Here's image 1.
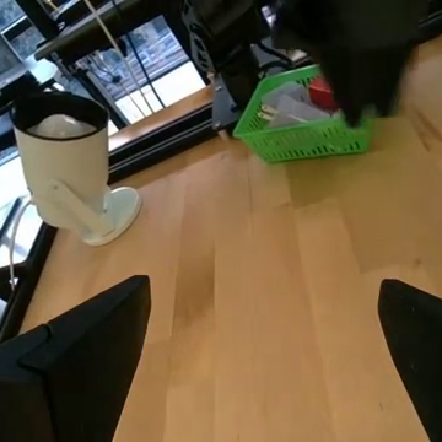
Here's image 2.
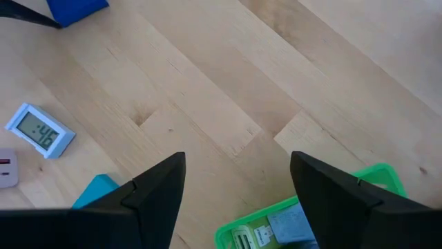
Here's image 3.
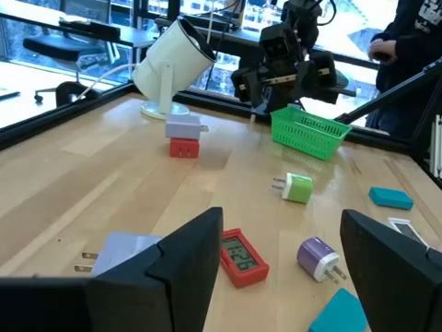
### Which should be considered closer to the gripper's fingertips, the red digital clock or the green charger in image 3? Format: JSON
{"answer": "red digital clock"}

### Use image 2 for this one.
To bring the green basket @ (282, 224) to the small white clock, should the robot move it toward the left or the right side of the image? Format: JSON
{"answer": "left"}

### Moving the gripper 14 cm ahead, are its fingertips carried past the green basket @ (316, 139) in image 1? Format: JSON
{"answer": false}

